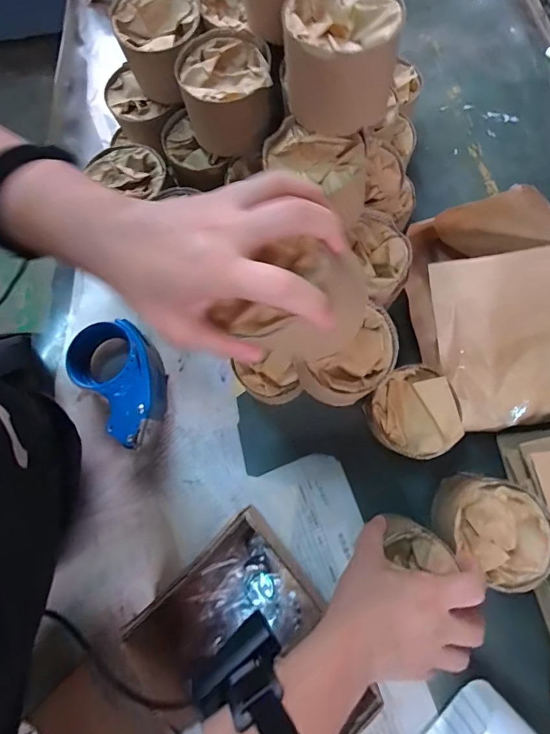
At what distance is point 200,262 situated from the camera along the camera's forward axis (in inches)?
8.49

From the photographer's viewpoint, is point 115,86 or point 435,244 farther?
point 435,244

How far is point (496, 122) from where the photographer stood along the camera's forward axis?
570 millimetres

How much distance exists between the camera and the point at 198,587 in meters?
0.50

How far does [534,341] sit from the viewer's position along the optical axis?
18.67 inches

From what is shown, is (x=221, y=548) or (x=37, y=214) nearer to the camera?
(x=37, y=214)

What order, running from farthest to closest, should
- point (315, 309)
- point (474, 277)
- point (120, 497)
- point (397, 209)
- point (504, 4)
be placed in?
point (504, 4)
point (120, 497)
point (397, 209)
point (474, 277)
point (315, 309)

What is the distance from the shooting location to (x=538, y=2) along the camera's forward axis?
605 millimetres

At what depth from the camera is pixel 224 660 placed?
38.5 centimetres

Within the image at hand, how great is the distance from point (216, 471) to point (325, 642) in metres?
0.22

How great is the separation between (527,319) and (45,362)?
59.5 centimetres

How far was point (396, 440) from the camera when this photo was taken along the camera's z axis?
448 millimetres

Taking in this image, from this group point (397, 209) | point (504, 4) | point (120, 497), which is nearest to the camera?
point (397, 209)

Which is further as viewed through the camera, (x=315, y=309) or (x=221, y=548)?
(x=221, y=548)

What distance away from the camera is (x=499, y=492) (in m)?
0.42

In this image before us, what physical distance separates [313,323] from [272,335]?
3.4cm

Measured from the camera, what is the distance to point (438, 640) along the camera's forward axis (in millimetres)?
377

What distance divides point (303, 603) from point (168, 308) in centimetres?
38.0

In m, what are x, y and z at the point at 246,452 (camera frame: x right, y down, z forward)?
(-0.033, 0.090, 0.528)

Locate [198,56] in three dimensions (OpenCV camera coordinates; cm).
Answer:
(-7.8, -31.1, 35.3)

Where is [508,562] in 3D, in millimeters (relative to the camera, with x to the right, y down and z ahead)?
(220, 172, 425)

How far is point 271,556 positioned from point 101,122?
677 mm

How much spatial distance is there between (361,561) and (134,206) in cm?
34.7
